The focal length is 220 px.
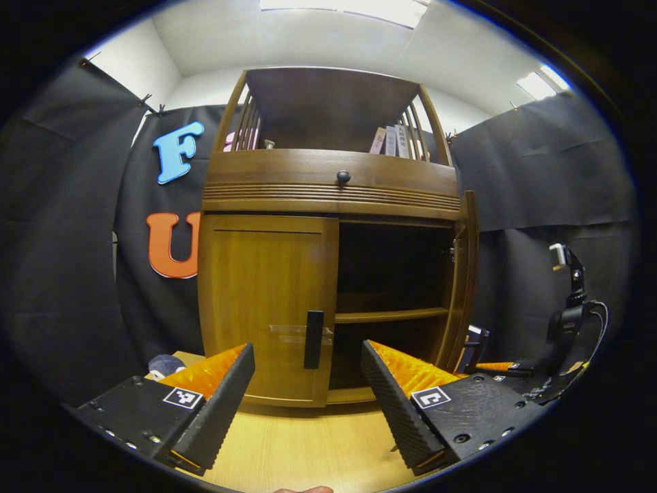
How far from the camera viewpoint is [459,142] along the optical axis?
1.018m

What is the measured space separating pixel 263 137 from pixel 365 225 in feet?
2.341

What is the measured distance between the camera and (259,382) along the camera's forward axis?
39.9 cm

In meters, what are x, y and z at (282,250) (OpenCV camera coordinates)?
(-0.085, 0.009, 0.395)

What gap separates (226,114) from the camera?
40.2cm

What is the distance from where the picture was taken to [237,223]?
37.7cm

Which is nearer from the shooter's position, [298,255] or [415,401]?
[415,401]

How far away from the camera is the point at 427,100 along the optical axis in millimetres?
458

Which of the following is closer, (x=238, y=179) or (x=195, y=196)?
(x=238, y=179)

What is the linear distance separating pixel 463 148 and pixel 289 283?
4.240ft

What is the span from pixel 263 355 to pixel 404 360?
0.381 m

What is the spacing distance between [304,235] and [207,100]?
1.158m

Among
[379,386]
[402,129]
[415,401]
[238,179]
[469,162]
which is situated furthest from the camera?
[469,162]

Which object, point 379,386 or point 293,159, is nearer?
point 379,386

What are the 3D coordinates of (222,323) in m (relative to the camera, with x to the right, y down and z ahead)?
(-0.214, 0.178, 0.381)

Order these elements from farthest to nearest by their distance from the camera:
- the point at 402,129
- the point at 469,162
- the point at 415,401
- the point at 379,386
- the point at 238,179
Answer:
the point at 469,162 > the point at 402,129 > the point at 238,179 > the point at 379,386 > the point at 415,401

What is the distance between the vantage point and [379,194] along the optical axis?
1.321 feet

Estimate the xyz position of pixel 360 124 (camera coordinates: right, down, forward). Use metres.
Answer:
(0.136, -0.553, 0.749)

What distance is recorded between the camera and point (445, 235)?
1.480 ft

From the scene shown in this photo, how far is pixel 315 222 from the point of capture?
39.9 cm

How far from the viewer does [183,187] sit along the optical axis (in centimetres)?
71.8

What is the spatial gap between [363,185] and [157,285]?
0.855m

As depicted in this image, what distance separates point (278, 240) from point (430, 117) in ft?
1.802
